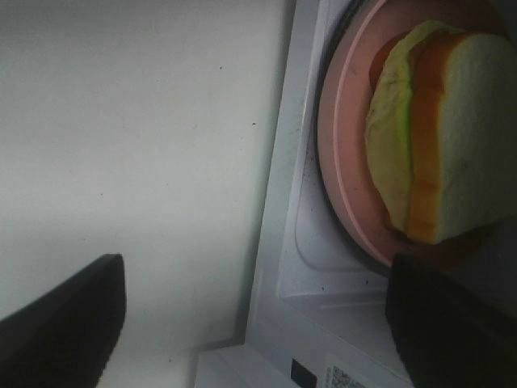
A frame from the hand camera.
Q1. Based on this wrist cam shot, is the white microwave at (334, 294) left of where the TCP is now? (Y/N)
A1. N

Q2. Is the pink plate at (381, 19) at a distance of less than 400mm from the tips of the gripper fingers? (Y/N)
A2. Y

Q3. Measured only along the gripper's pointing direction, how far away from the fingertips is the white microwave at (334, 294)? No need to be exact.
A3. About 0.14m, forward only.

